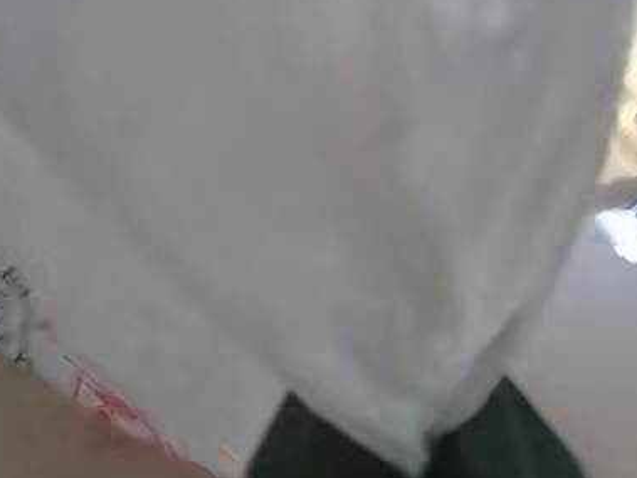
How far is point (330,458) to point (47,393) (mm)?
130
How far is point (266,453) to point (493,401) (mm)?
23
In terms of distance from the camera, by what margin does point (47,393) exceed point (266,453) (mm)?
105
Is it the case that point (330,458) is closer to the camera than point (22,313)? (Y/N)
Y
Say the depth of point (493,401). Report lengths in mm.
67
